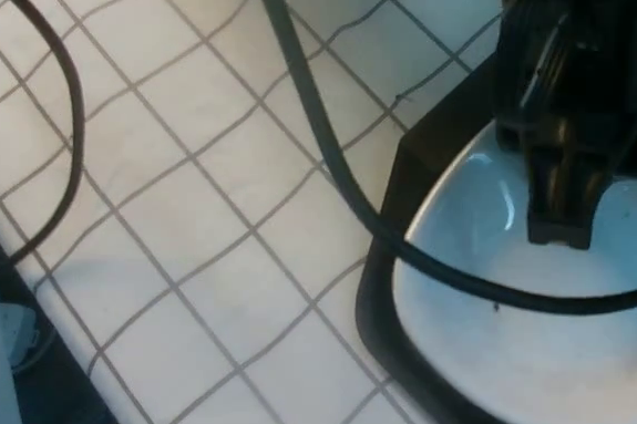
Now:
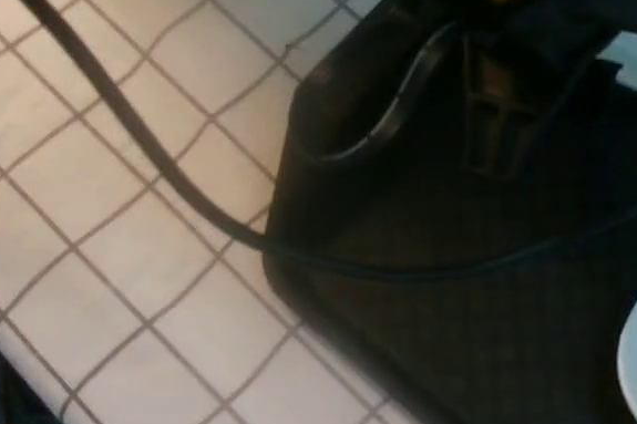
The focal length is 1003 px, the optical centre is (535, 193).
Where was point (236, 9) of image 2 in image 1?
[350, 58]
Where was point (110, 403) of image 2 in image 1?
out of view
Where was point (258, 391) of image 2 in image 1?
out of view
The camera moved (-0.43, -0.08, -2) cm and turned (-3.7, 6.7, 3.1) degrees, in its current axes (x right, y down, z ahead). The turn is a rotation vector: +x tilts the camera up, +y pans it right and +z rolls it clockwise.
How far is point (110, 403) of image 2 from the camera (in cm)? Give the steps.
Same point in image 1: out of view, so can't triangulate
Depth by eye ≈ 40.6 cm
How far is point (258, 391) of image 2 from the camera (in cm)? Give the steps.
Same point in image 1: out of view, so can't triangulate
Depth by eye ≈ 40.4 cm
